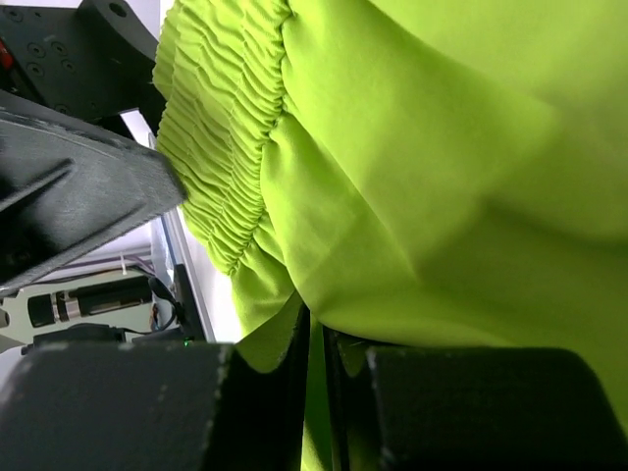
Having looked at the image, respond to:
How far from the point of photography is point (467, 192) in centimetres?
8.4

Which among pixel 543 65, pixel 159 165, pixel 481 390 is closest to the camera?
pixel 481 390

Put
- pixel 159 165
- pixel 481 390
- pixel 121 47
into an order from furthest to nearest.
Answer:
1. pixel 121 47
2. pixel 159 165
3. pixel 481 390

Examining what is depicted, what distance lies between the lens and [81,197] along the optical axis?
0.402 feet

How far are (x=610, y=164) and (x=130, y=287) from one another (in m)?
0.67

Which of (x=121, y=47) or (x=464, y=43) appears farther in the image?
(x=121, y=47)

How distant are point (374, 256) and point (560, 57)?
0.06 metres

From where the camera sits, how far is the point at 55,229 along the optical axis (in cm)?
12.7

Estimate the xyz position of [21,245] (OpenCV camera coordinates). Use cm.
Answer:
(-10.4, 0.5, 12.6)

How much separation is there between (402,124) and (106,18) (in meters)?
0.17

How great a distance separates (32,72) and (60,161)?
2.52 inches

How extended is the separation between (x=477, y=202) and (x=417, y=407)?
6.1cm

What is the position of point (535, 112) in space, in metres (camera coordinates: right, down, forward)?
(0.042, -0.024, 0.073)

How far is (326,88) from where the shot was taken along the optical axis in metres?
0.10

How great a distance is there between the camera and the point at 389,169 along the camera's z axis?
3.78 inches

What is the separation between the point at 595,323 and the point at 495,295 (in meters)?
0.02

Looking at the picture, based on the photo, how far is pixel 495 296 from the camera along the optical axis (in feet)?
0.28

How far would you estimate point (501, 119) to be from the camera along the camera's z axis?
78 mm

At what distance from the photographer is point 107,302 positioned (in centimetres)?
60.8

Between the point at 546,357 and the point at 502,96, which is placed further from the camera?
the point at 502,96

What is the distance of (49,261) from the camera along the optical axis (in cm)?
12.7

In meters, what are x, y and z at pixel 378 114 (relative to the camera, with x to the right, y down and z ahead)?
(0.014, -0.030, 0.094)

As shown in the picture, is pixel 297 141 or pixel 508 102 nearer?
pixel 508 102
